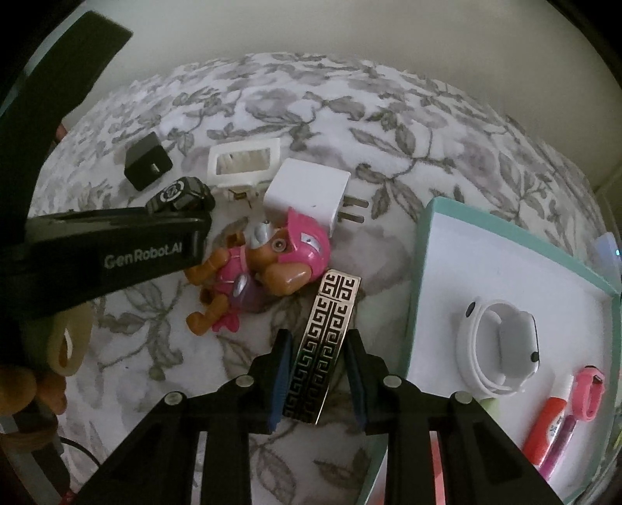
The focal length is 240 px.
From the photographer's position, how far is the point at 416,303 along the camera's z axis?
10.2cm

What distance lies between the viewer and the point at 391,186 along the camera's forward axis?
0.521ft

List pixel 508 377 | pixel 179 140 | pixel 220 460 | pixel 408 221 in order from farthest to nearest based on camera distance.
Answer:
pixel 179 140 → pixel 408 221 → pixel 508 377 → pixel 220 460

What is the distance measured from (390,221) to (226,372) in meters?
0.137

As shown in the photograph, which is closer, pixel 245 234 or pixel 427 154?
pixel 245 234

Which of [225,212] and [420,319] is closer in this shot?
[420,319]

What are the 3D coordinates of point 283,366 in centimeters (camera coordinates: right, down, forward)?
(-1.3, 3.8, 9.3)

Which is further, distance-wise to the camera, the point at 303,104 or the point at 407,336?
the point at 303,104

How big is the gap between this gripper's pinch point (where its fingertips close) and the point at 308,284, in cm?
3.2

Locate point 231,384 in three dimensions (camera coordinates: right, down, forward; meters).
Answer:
(-0.030, 0.039, 0.075)

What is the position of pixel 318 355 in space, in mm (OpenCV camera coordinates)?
(1, 38, 108)

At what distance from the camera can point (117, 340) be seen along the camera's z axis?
4.82 inches

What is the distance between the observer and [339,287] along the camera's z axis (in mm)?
119

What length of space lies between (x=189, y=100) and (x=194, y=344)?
12.11 inches

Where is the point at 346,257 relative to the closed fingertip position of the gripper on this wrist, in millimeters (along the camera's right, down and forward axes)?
(17, -46, 12)

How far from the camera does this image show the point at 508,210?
0.508 feet

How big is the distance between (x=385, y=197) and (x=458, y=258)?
6.5 centimetres

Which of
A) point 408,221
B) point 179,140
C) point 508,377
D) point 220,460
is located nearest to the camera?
point 220,460

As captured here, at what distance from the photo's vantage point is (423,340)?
120mm

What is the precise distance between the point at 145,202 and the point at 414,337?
220 mm

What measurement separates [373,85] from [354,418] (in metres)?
0.331

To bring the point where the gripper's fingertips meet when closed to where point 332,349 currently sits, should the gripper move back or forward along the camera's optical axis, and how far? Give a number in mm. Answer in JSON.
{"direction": "back", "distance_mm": 21}

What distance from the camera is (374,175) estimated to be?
0.162m

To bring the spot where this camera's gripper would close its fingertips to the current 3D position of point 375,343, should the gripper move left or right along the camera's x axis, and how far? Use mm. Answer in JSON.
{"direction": "right", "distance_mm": 32}

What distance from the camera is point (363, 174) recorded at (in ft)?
0.534

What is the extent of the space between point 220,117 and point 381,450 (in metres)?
0.301

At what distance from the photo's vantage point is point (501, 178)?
165 mm
